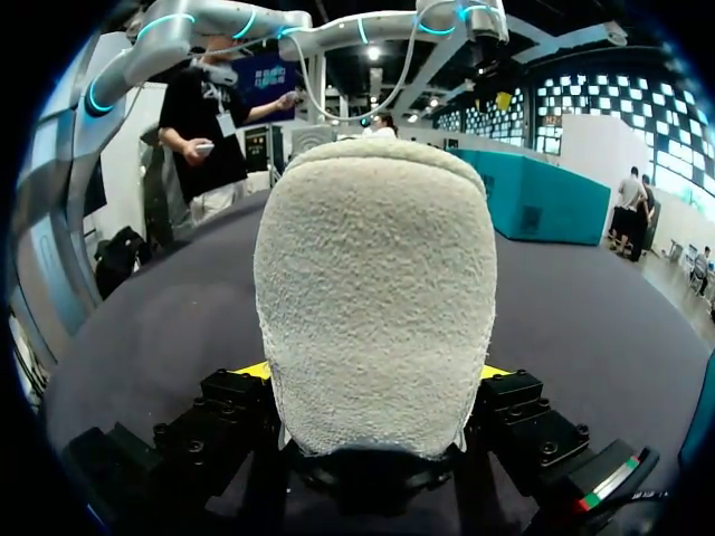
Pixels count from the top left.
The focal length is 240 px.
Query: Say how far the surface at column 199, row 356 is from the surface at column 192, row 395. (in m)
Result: roughly 0.037 meters
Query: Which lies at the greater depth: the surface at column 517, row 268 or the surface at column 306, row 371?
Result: The surface at column 517, row 268, by depth.
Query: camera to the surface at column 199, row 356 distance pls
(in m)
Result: The surface at column 199, row 356 sits about 0.134 meters away.
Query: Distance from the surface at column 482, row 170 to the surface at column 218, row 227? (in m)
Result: I'd say 0.553 meters.
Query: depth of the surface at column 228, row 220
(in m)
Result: The depth is 0.448 meters.
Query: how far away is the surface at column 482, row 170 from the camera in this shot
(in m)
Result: Estimated at 0.404 meters.
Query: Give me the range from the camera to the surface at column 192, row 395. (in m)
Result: Around 0.104 meters.
